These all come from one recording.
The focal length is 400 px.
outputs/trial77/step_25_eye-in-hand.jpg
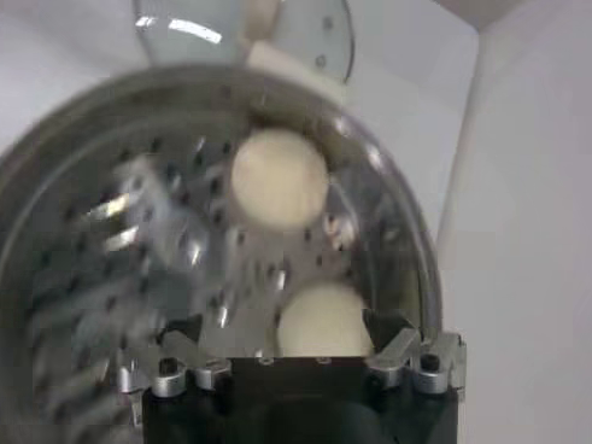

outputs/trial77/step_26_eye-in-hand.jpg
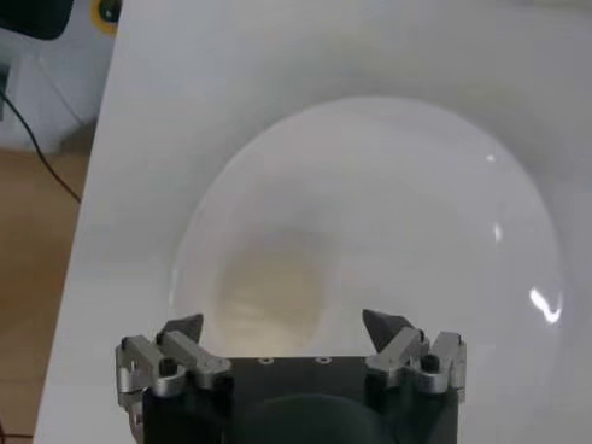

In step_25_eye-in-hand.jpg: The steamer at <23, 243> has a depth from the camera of 24.3cm.
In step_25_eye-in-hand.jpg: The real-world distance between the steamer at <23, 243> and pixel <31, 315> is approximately 4.7cm.
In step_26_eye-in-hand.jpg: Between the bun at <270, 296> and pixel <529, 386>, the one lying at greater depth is pixel <529, 386>.
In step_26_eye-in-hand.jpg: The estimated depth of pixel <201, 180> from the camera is 29.9cm.
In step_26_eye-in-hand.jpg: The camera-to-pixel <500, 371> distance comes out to 35.0cm.
